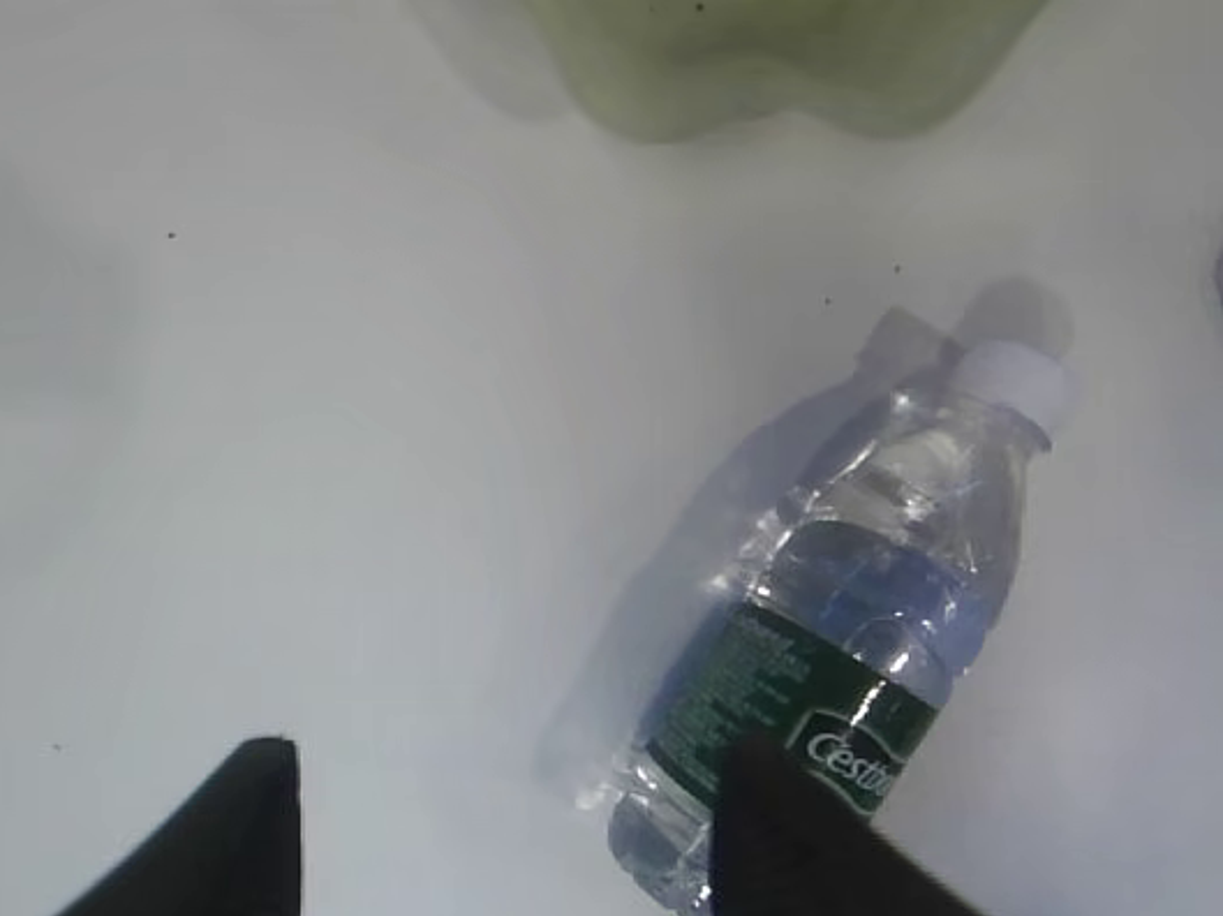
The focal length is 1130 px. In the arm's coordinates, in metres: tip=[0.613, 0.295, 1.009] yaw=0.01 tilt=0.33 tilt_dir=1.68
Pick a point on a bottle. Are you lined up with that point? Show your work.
Bottle: pixel (865, 588)
Where the gripper would land: (521, 589)
Offset right in the image ≈ 0.090 m
Offset up in the image ≈ 0.006 m
Image right, in the arm's axes = (cos(yaw), sin(yaw)) = (cos(0.01), sin(0.01)) = (1.000, 0.010)
Image up, in the arm's axes = (-sin(yaw), cos(yaw)) = (-0.010, 1.000)
Move = offset right * image right + offset up * image up = 0.090 * (1.000, 0.010) + 0.006 * (-0.010, 1.000) = (0.090, 0.007) m
Goal = tip + move = (0.613, 0.295) + (0.090, 0.007) = (0.703, 0.302) m
Distance to move = sqrt(0.090^2 + 0.007^2) = 0.090 m
Lined up (within 0.02 m)? 0.090 >= 0.02, so no
